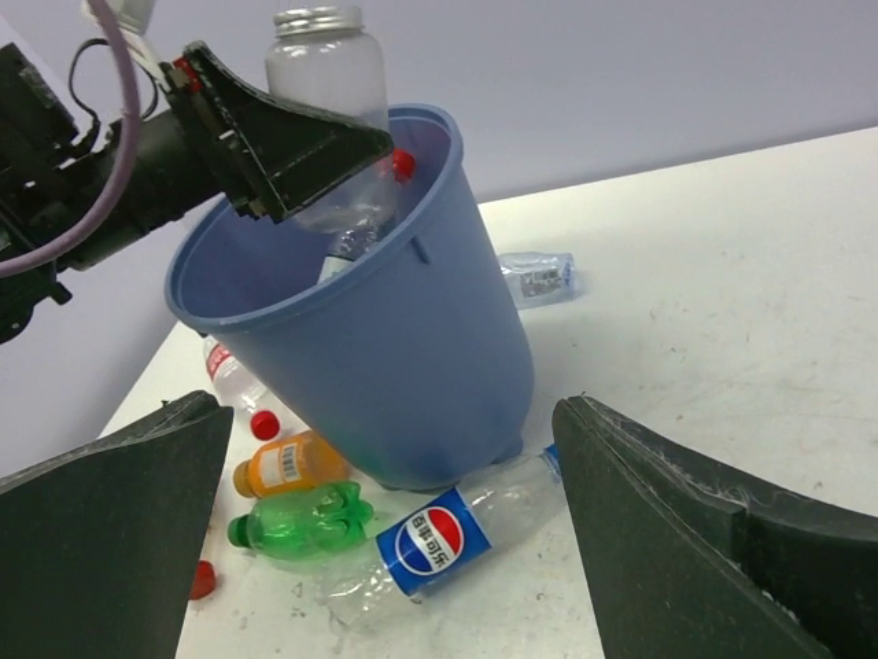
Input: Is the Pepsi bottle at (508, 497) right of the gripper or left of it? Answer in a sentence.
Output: Aligning the TCP with the Pepsi bottle at (508, 497) requires a shift to the right.
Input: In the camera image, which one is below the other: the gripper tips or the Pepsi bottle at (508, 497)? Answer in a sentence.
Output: In the camera image, the Pepsi bottle at (508, 497) is below the gripper tips.
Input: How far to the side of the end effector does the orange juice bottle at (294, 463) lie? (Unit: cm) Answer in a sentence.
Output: With respect to the gripper tips, the lateral displacement of the orange juice bottle at (294, 463) is 9.7 cm left.
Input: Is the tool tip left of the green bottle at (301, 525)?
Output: no
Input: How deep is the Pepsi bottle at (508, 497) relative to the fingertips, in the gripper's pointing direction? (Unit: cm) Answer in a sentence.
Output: Along the tool axis, the Pepsi bottle at (508, 497) sits beyond the tool tip by 11.8 cm.
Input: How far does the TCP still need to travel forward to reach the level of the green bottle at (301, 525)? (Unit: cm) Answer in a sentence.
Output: The along-axis distance from the fingertips to the green bottle at (301, 525) works out to 12.2 cm.
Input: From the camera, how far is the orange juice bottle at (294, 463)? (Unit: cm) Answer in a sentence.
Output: The distance between the camera and the orange juice bottle at (294, 463) comes out to 56.6 cm.
